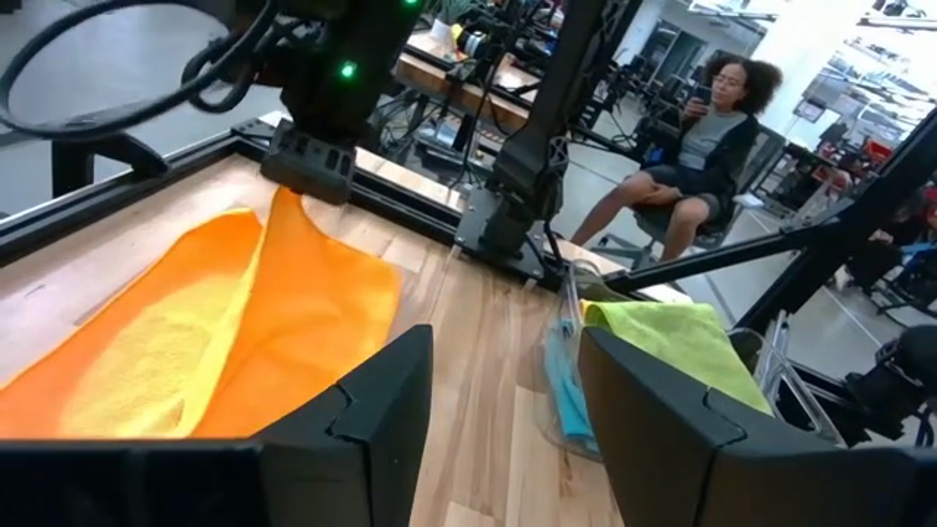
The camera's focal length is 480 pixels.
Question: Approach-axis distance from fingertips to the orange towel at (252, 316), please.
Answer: About 25.0 cm.

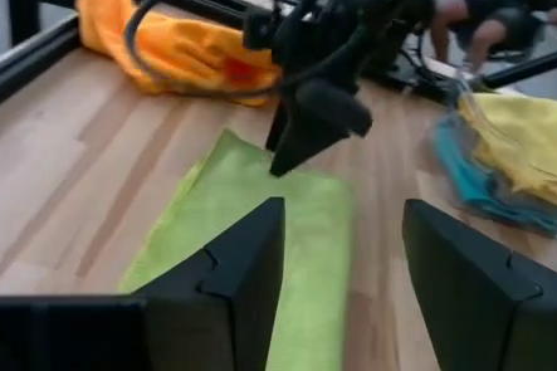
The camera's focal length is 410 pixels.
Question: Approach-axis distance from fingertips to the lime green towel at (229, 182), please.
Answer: About 23.5 cm.

